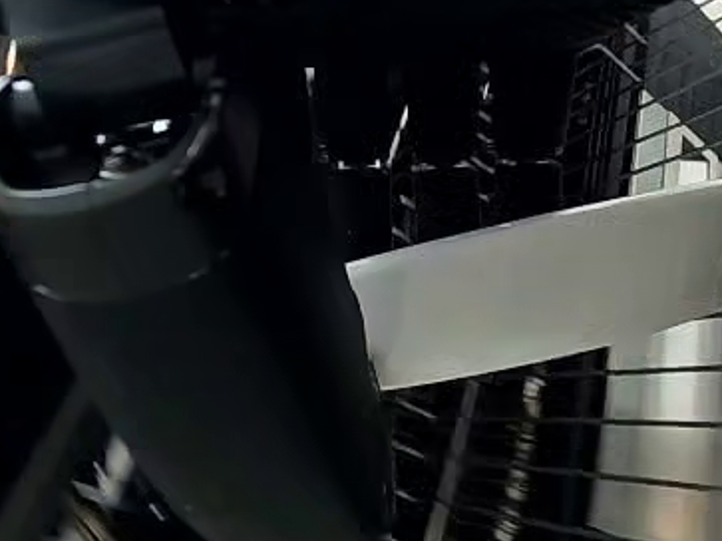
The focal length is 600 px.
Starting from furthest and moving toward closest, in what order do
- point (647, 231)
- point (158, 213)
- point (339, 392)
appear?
1. point (647, 231)
2. point (339, 392)
3. point (158, 213)

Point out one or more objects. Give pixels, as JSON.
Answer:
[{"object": "plate", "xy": [559, 275]}]

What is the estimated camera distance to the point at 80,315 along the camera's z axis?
6.0 cm

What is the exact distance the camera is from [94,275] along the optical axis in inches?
2.25

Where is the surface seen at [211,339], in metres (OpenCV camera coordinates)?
(-0.015, 0.007, 0.063)

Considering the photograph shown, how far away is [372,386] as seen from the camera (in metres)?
0.08

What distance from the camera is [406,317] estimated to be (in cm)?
15.7

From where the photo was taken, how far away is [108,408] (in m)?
0.07

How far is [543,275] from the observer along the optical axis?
15.6cm

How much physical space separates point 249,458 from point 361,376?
0.02 m

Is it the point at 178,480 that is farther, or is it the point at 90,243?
the point at 178,480

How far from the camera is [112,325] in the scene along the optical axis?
0.199ft

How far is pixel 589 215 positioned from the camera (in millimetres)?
151

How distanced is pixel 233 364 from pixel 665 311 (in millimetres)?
147

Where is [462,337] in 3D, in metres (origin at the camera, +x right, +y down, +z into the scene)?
(0.027, 0.018, 0.164)

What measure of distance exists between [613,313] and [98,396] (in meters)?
0.14
